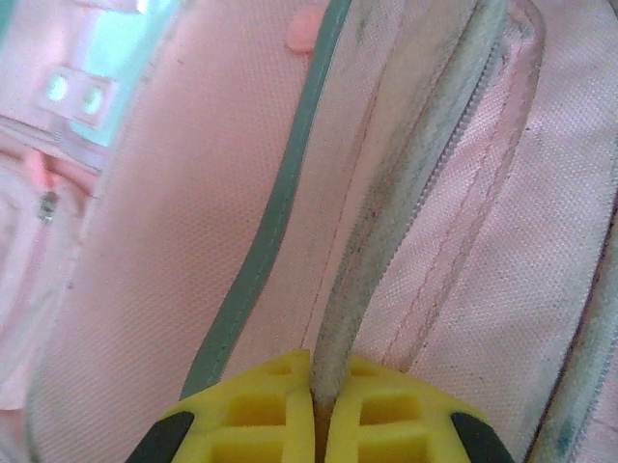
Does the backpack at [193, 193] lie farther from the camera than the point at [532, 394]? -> yep
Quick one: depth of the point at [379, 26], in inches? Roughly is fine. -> Estimated at 4 inches.
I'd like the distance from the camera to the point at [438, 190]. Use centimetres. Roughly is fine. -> About 9 centimetres from the camera.
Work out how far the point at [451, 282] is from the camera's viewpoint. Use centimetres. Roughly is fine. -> 9 centimetres, roughly.
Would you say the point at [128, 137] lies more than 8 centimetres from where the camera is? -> yep
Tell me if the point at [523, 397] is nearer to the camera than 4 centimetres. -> nope
